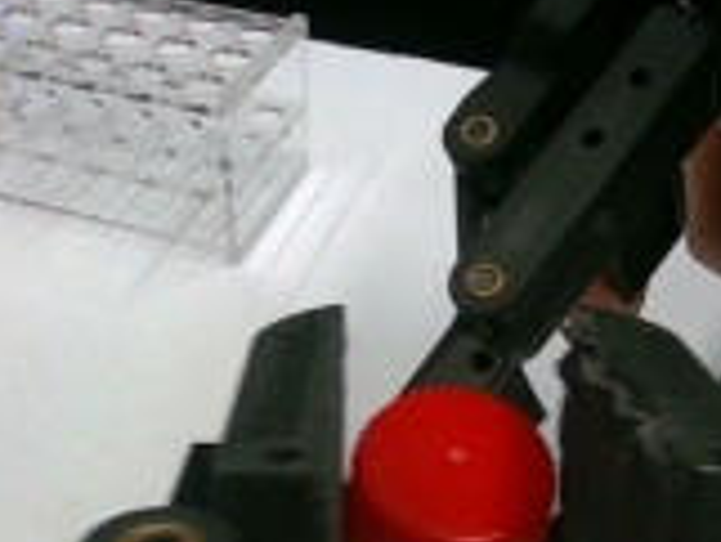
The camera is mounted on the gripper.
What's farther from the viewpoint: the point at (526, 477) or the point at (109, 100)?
point at (109, 100)
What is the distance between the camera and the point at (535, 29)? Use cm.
13.8
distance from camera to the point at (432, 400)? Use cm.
10.6
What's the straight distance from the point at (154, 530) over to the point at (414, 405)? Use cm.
4.2
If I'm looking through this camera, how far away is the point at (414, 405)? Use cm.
10.5
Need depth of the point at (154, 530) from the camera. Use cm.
6.9
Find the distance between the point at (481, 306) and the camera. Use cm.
12.6
